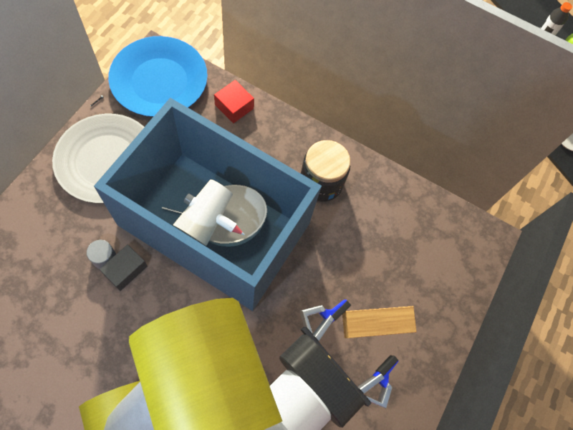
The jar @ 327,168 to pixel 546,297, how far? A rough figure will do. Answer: 47 inches.
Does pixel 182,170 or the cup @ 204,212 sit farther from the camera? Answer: Pixel 182,170.
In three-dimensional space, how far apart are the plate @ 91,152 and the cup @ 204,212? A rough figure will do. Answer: 13 inches.
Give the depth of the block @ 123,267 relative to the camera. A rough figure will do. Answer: 36 inches.
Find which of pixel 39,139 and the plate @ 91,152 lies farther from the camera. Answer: Pixel 39,139.
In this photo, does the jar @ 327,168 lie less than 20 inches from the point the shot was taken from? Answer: Nope.
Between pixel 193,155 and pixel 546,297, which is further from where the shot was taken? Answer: Pixel 546,297.
